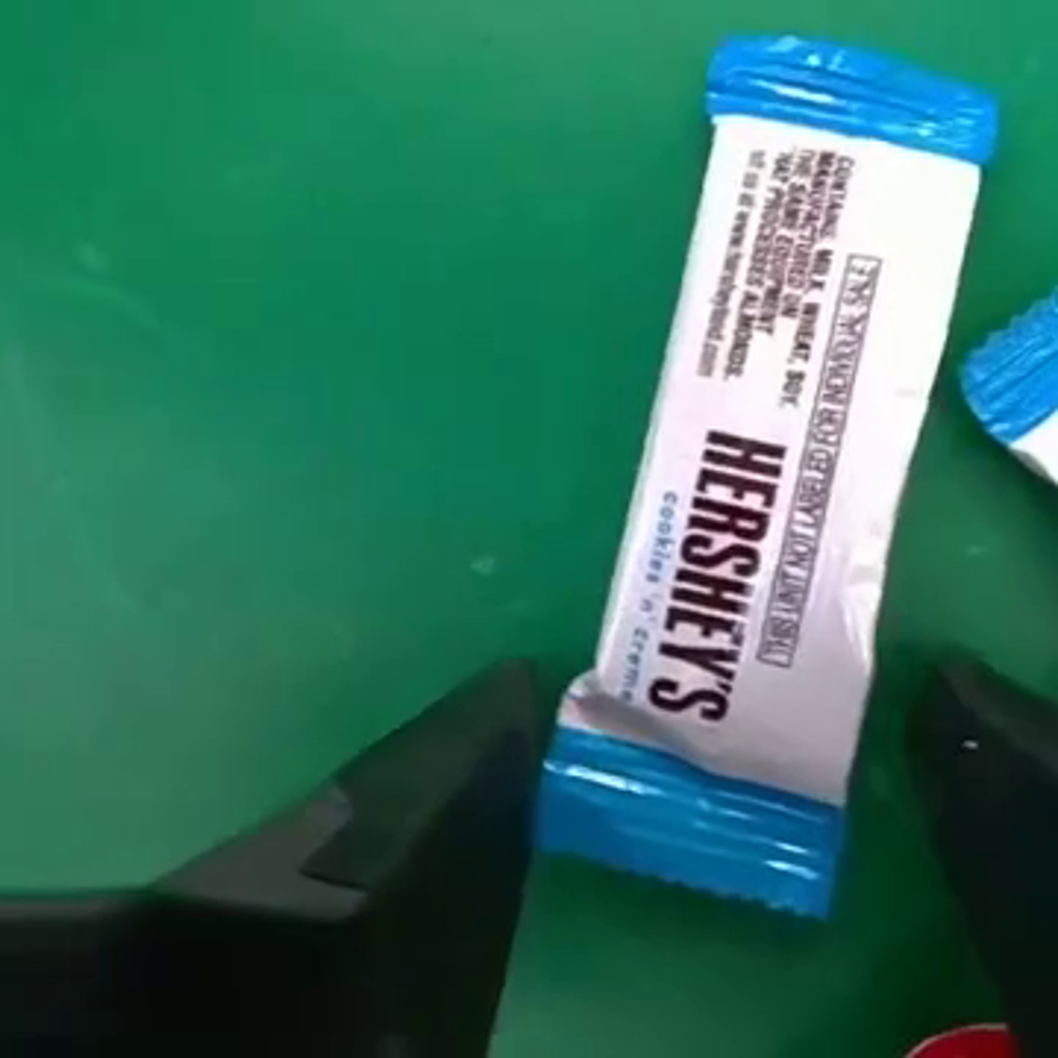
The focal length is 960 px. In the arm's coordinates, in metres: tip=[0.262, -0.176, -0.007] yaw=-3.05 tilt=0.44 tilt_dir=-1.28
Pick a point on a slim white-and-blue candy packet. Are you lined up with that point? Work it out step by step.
Slim white-and-blue candy packet: at (703, 750)
Going straight down, the gripper lands at: (744, 695)
Offset right in the image ~ -0.005 m
Offset up in the image ~ -0.007 m
Image right, in the arm's axes = (cos(yaw), sin(yaw)) = (cos(-3.05), sin(-3.05)) = (-0.996, -0.091)
Image up, in the arm's axes = (-sin(yaw), cos(yaw)) = (0.091, -0.996)
Move = offset right * image right + offset up * image up = -0.005 * (-0.996, -0.091) + (-0.007) * (0.091, -0.996) = (0.004, 0.007) m
New position = tip + move = (0.262, -0.176) + (0.004, 0.007) = (0.266, -0.169) m
Length of the move = sqrt(0.004**2 + 0.007**2) = 0.008 m
Lined up (within 0.02 m)? 0.008 < 0.02, so yes
